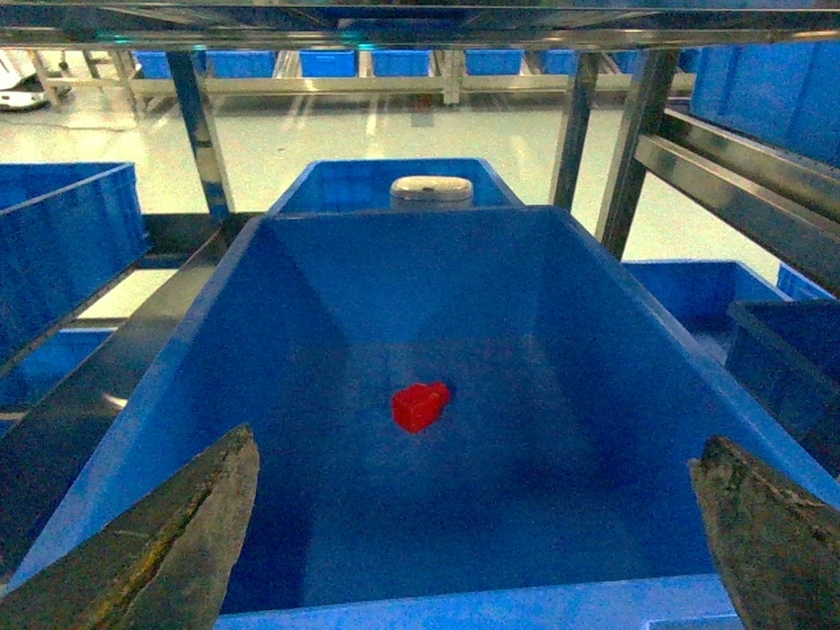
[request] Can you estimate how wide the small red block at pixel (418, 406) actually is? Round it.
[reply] About 4 cm.
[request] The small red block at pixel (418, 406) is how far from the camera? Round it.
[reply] I'd estimate 52 cm.
